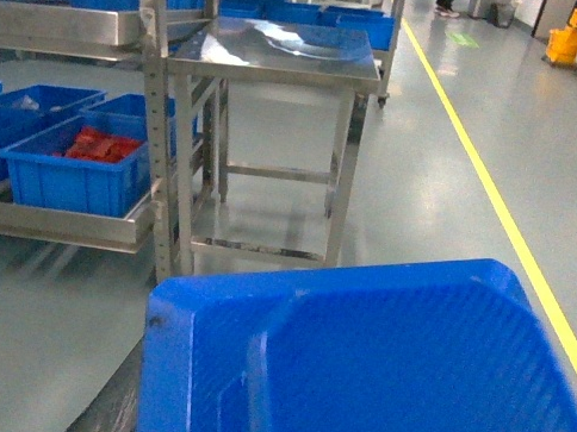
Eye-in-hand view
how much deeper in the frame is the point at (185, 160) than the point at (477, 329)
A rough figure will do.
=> 4 feet
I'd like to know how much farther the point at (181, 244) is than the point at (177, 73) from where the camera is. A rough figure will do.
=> 1 foot
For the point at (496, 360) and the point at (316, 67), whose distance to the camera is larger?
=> the point at (316, 67)
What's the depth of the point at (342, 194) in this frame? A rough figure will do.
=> 5 feet
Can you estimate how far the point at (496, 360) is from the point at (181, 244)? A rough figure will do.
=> 5 feet
